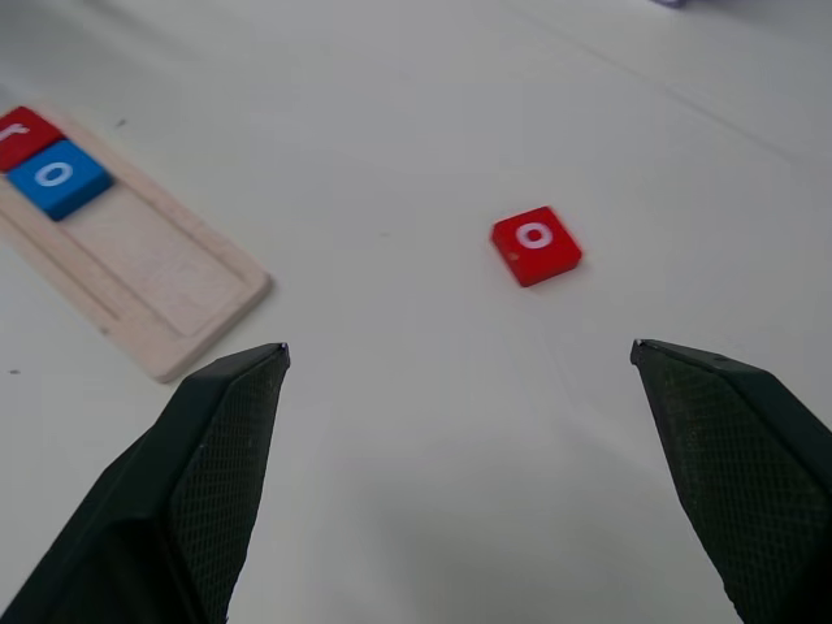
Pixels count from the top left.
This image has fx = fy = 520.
1. Which direction, left or right as seen in the image, should the red block at x=533, y=241 be nudged to get it closer to the blue block at x=59, y=178?
left
2. To make the blue block at x=59, y=178's bounding box enclose the red block at x=533, y=241 as well, do you extend it on the left or right side?
right
